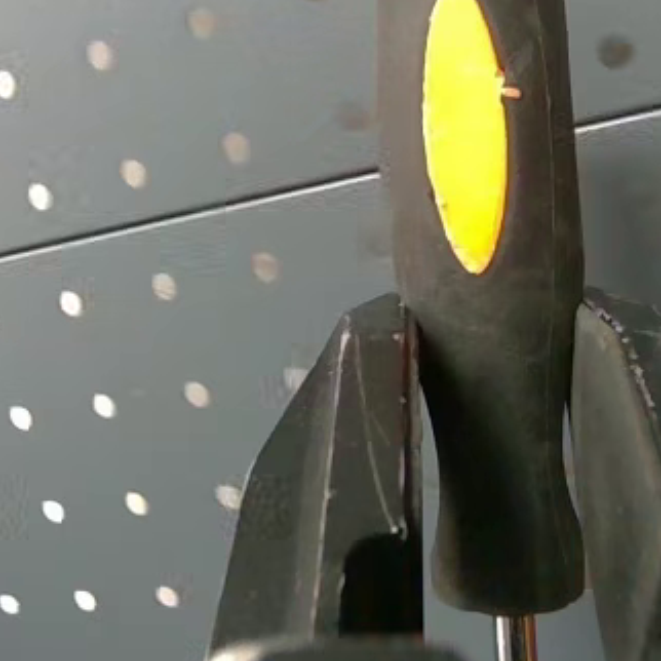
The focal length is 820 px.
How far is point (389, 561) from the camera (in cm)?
6.3
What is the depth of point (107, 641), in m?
0.197
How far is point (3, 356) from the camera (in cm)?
18.7
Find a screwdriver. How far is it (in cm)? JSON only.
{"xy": [479, 167], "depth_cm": 8.9}
